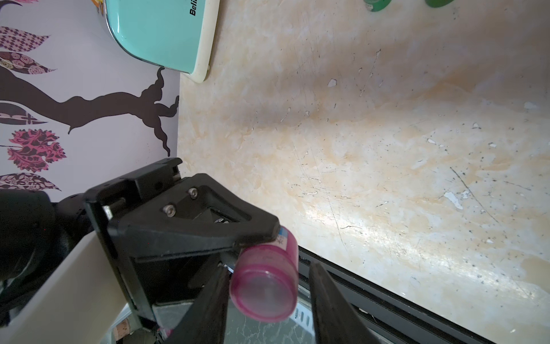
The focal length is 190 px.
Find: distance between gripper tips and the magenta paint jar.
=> 9 mm
